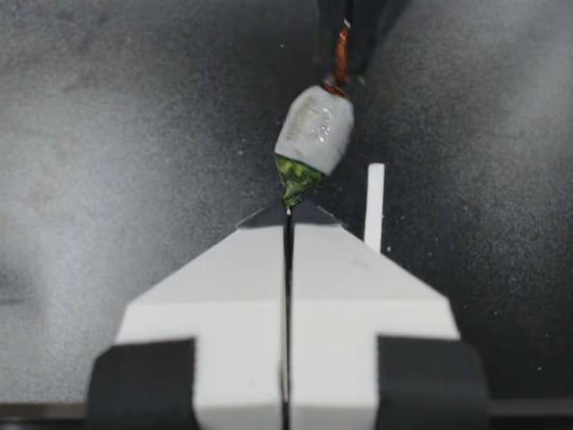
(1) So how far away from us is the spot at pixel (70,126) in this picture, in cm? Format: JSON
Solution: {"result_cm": 36.9}
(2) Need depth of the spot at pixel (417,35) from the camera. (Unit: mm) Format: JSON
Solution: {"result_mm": 384}
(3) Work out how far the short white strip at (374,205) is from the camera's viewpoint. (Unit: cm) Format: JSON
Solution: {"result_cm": 35.3}
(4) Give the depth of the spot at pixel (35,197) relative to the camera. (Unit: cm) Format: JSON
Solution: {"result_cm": 35.7}
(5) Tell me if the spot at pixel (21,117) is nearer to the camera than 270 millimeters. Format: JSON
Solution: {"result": false}
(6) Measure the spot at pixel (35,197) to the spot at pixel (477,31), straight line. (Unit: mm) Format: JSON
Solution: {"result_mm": 309}
